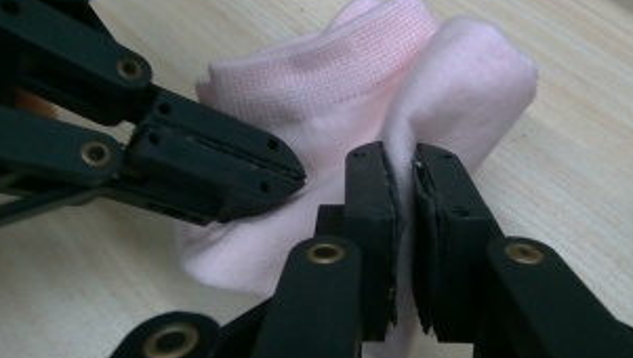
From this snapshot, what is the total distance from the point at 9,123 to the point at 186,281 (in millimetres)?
68

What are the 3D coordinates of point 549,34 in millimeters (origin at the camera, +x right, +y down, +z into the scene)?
(84, -52, 155)

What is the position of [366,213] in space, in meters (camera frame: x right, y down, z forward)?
(0.008, 0.005, 0.071)

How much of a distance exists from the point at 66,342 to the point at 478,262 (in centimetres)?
12.0

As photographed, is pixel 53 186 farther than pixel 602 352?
Yes

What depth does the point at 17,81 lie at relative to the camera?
0.343 feet

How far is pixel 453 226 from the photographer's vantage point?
67 mm

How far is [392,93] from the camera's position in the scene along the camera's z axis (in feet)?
0.361

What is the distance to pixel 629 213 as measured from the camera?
13.2 cm

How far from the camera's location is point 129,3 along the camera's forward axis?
175 millimetres

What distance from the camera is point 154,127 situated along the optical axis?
10.2 centimetres

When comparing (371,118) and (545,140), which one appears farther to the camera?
(545,140)

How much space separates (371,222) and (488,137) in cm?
4.0

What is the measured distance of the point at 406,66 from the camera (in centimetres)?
11.0

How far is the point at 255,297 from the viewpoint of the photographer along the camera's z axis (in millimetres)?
128

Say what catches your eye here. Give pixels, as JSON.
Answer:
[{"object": "sock", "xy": [388, 91]}]

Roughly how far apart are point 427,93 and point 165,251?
0.094m

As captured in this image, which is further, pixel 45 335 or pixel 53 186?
pixel 45 335
